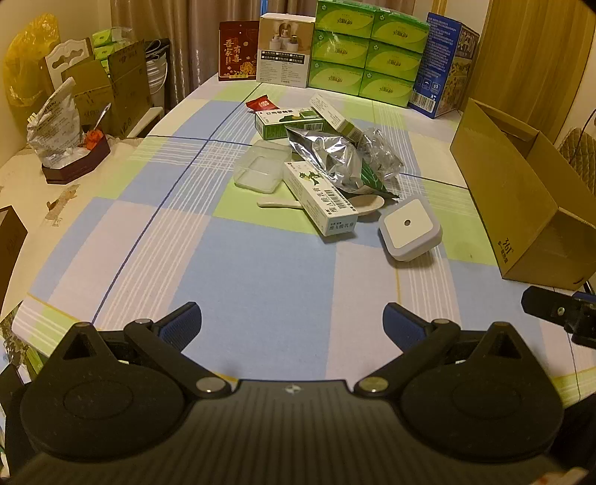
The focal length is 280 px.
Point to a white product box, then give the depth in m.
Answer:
(284, 50), 0.564 m

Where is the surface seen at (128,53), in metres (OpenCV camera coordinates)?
(-0.783, -0.870, 0.940)

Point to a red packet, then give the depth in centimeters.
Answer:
(260, 103), 50.0 centimeters

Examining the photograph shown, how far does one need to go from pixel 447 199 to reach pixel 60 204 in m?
1.286

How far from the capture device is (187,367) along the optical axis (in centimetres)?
6.4

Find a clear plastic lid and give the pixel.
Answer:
[262, 168]

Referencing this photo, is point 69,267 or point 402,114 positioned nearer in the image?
point 69,267

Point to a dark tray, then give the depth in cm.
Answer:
(79, 166), 83.3 cm

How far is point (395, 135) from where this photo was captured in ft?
1.618

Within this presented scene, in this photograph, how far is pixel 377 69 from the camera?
551 mm

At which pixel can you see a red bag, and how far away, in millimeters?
(238, 50), 572 millimeters

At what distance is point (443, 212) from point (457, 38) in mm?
452

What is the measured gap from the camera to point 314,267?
0.914ft

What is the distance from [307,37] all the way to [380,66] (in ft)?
0.615

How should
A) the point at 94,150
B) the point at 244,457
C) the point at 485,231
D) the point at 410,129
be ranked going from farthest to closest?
1. the point at 94,150
2. the point at 410,129
3. the point at 485,231
4. the point at 244,457

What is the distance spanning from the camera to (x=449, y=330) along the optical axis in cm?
8.2

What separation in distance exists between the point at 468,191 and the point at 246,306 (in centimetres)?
40.9

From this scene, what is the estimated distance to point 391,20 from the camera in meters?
0.445

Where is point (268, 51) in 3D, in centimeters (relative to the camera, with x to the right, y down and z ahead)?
(-5.6, -45.1, 57.0)

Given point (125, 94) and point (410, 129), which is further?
point (125, 94)

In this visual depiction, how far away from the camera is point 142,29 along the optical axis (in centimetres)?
118.2

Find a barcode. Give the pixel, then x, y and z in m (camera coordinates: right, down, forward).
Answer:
(335, 199), at (0.049, -0.039, 0.305)

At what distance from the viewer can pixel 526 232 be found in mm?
240
